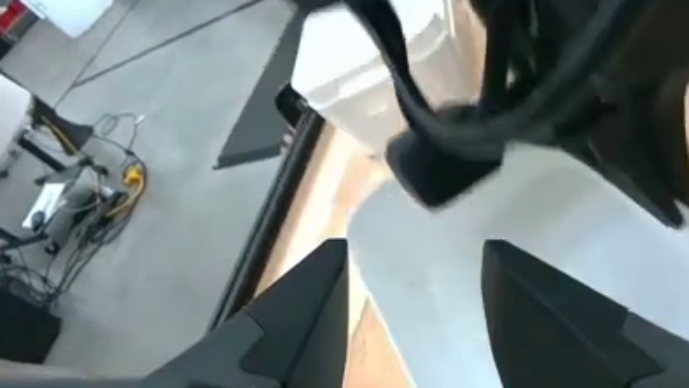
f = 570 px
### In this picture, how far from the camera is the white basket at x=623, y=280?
0.31 m

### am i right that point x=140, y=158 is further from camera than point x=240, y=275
yes

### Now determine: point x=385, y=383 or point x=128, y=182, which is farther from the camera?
point x=128, y=182

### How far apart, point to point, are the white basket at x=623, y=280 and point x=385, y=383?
0.17 m

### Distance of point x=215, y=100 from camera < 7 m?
yes

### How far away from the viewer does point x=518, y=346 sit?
0.09 m

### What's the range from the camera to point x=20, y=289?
2.74 m

